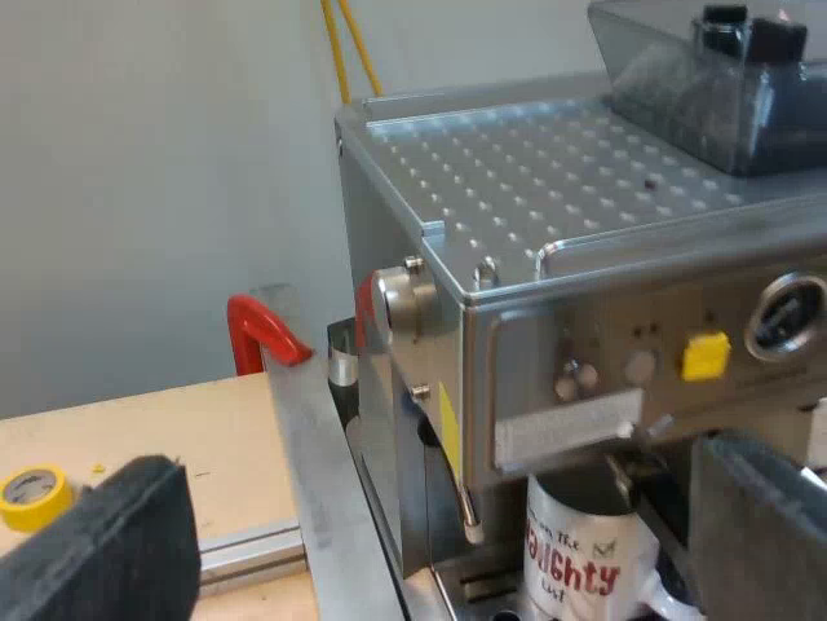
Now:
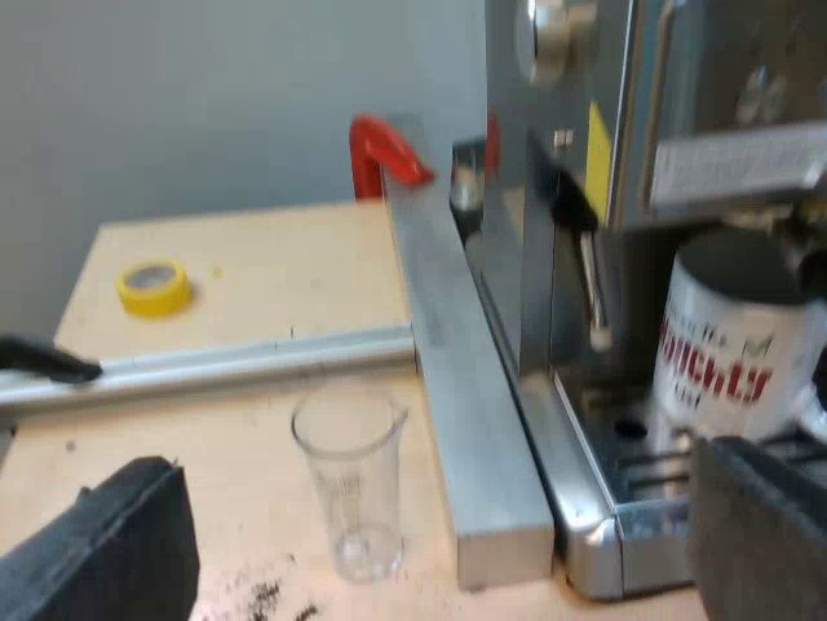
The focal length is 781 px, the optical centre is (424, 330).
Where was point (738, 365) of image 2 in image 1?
[591, 565]
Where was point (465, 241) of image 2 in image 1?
[345, 424]
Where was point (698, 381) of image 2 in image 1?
[560, 578]
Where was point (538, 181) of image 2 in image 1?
[405, 402]
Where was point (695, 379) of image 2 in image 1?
[557, 577]
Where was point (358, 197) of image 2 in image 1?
[239, 373]
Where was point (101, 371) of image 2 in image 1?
out of view
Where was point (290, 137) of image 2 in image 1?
[168, 311]
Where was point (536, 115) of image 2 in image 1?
[398, 357]
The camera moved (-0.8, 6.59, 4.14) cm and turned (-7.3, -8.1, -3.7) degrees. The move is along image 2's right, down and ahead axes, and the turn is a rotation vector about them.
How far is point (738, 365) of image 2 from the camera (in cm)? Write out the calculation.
Match in image 1: (591, 565)
Lens distortion: small
Without the rotation = (591, 565) rotated by (7.3, 8.1, 3.7) degrees = (691, 481)
Shift in y = 481 - 365 = 116 px
Pixels from centre = 481 - 330 = 151 px
Depth = (focal length · move down - pixels from centre · move ahead) / shift = (781 · 6.59 - 151 · 4.14) / 116 = (5146.79 - 625.14) / 116 = 4521.65 / 116 = 39.0 cm
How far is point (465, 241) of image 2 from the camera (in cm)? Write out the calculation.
Match in image 1: (345, 424)
Lens distortion: small
Without the rotation = (345, 424) rotated by (7.3, 8.1, 3.7) degrees = (453, 322)
Shift in y = 322 - 241 = 81 px
Pixels from centre = 322 - 330 = -8 px
Depth = (focal length · move down - pixels from centre · move ahead) / shift = (781 · 6.59 - (-8) · 4.14) / 81 = (5146.79 - (-33.12)) / 81 = 5179.91 / 81 = 63.9 cm
